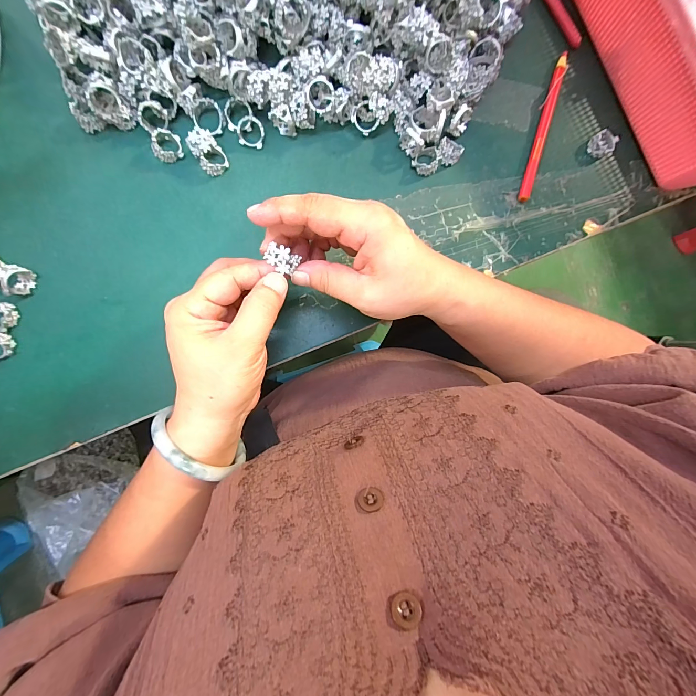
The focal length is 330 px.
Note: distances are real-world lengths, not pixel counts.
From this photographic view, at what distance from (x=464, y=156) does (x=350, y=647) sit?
1.153 feet

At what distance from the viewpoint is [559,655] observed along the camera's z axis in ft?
0.371

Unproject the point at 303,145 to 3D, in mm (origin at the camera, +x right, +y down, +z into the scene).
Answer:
(-38, -175, 282)

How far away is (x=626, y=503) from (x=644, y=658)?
0.054 meters

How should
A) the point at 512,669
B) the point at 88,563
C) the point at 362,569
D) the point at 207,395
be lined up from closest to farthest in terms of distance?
the point at 512,669, the point at 362,569, the point at 207,395, the point at 88,563

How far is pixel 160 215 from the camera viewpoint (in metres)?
0.273

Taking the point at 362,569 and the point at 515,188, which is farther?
the point at 515,188

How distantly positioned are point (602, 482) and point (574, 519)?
0.026m

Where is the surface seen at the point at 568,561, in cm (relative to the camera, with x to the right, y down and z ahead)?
(8.9, 8.6, 13.1)

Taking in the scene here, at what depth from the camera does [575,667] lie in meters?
0.111

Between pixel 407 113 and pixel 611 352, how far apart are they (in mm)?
253

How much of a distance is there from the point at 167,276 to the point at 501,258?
0.961ft

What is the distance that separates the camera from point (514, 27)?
27.8cm

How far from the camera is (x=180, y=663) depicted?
0.134 metres

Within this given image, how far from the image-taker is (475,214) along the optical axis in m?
0.296

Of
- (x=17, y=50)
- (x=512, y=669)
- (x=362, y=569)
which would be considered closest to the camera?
(x=512, y=669)

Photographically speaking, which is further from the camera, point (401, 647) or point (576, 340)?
point (576, 340)

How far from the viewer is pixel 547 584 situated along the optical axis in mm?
129

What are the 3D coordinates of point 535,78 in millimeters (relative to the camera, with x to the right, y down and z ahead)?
(174, -249, 301)

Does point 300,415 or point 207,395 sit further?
point 300,415

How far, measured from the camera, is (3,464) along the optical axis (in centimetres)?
25.9

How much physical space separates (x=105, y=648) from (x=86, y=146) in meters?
0.353

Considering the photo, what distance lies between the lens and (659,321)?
1190 mm
